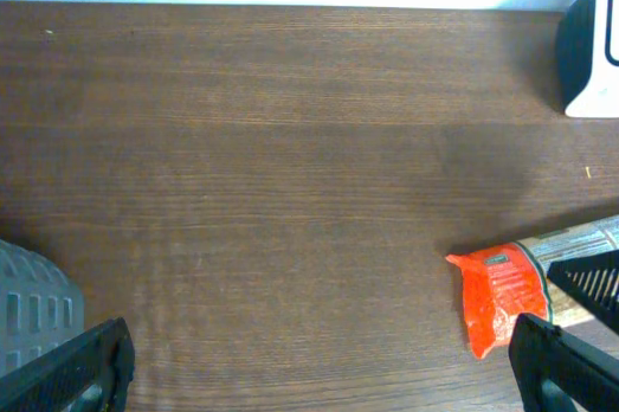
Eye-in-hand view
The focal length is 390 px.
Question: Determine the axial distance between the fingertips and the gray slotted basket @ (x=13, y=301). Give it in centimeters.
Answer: 11.0

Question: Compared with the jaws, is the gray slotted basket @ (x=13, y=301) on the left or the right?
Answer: left

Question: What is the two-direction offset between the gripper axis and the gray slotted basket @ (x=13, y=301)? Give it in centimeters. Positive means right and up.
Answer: (-18.9, -8.4)

